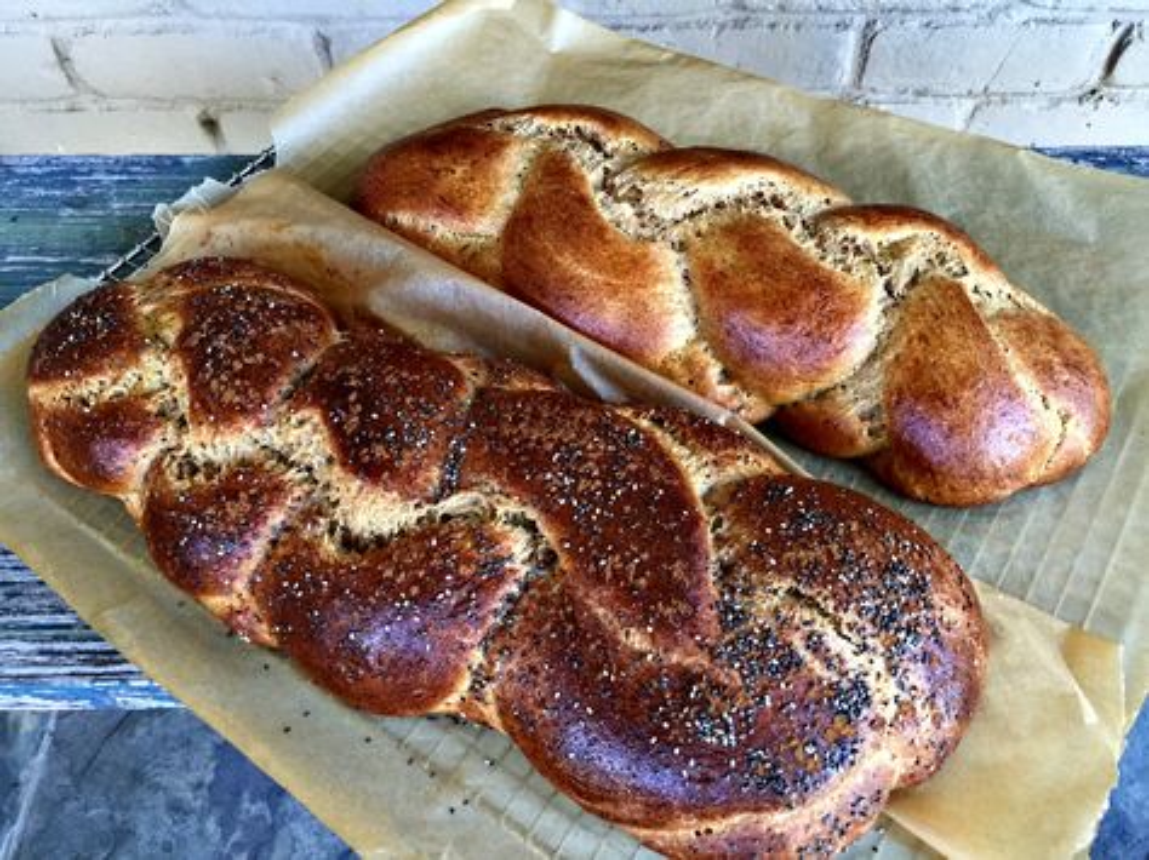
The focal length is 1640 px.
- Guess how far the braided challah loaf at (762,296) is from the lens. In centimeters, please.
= 64.4
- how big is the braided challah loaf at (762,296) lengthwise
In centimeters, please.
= 31.0
